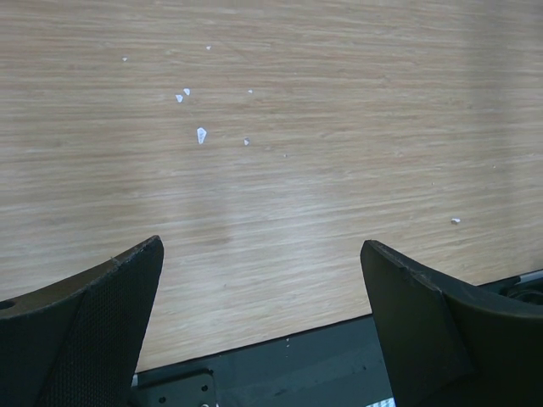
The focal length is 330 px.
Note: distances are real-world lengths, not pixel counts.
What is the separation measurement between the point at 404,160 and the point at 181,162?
0.269 metres

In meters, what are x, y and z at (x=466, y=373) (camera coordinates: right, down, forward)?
(0.044, 0.038, 0.075)

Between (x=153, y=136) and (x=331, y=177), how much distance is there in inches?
7.67

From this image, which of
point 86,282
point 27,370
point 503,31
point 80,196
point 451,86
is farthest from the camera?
point 503,31

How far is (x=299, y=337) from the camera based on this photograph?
36.8 centimetres

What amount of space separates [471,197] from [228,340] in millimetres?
367

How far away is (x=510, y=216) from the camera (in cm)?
47.6

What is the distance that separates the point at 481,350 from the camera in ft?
0.228

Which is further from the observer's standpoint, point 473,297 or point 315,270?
point 315,270

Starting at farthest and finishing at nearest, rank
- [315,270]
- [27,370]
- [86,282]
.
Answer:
[315,270] → [86,282] → [27,370]

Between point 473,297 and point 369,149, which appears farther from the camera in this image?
point 369,149

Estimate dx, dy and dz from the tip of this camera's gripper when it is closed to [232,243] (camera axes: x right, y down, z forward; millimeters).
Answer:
(-38, 22, 196)

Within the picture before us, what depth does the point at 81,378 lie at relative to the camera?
0.083 m

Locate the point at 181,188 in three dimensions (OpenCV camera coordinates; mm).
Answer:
(-90, -16, 328)

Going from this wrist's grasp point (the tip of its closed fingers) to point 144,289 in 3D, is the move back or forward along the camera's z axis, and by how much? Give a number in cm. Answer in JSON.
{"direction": "back", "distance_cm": 2.2}

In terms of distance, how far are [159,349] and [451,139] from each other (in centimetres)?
43.3

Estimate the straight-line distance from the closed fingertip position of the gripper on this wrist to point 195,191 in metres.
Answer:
0.200

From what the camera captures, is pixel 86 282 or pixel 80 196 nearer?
pixel 86 282

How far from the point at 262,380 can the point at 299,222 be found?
6.83 inches

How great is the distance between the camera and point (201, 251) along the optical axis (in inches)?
13.18

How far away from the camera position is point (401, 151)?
1.358 ft

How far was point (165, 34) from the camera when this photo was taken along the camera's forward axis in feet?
1.059

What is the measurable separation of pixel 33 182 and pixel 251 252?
209 millimetres

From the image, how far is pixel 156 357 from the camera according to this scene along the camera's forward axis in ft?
1.054

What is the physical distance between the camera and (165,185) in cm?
32.3

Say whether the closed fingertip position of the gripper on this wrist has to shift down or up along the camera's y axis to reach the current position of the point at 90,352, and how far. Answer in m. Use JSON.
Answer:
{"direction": "down", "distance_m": 0.021}

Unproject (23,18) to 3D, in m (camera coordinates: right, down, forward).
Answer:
(-0.215, -0.162, 0.285)
